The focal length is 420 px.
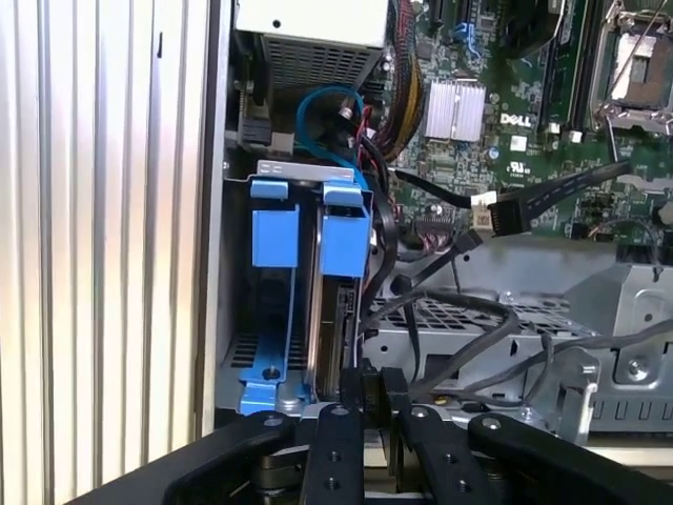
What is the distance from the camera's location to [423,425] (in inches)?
4.33

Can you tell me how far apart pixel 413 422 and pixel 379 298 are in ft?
0.729

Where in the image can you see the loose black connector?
[507, 210]

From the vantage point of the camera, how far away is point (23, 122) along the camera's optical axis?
0.308 m

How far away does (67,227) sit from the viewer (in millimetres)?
322

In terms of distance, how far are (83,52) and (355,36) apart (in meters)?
0.246

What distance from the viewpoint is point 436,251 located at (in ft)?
1.101

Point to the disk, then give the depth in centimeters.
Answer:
(337, 305), 19.3 centimeters

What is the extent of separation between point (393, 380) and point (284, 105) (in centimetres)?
19.1

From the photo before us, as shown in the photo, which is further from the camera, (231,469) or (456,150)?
(456,150)

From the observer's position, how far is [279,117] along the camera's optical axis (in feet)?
0.848

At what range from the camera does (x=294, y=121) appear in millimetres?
260

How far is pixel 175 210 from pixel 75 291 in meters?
0.104

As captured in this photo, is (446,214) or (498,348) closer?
(498,348)

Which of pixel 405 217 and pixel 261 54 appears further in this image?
pixel 405 217

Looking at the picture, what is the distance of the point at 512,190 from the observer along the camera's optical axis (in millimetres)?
334

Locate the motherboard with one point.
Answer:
(526, 117)

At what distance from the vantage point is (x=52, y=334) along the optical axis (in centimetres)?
33.3

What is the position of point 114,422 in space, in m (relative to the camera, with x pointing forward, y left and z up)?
(0.349, 0.189, -0.140)

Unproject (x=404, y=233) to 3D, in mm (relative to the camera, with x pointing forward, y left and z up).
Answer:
(338, -54, 19)

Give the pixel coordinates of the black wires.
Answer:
[463, 303]
